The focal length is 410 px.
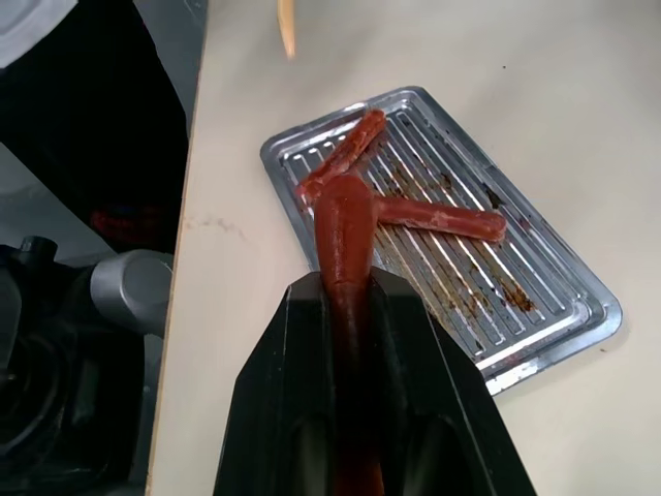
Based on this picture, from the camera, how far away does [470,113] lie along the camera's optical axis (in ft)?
0.98

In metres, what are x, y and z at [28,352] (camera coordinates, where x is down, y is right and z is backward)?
(0.082, -0.228, -0.311)

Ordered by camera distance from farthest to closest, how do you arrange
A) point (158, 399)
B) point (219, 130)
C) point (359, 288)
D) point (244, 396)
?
point (219, 130)
point (158, 399)
point (359, 288)
point (244, 396)

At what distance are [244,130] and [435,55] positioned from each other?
0.550 feet

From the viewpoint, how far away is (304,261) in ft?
0.88

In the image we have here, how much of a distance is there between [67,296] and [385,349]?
1.449 ft

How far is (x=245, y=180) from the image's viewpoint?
1.015ft

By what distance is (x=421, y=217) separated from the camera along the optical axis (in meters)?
0.25

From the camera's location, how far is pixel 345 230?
0.09 metres

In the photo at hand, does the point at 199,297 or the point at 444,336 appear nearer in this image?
the point at 444,336

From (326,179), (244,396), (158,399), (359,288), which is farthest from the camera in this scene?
(326,179)

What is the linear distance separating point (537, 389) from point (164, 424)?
0.21 meters

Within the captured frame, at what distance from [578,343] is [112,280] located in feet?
1.31

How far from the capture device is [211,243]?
289mm

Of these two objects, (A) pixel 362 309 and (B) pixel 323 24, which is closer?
(A) pixel 362 309

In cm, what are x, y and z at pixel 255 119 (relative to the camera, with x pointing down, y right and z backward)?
(-10.4, -5.7, -33.6)

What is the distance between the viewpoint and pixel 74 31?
50.0cm

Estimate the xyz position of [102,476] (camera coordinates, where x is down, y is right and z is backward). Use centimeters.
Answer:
(18.7, -17.9, -32.7)

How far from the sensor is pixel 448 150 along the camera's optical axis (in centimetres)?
28.2

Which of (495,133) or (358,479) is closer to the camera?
(358,479)

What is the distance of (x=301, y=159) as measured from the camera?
0.30m

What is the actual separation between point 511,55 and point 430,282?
0.672 feet

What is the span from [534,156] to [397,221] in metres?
0.11
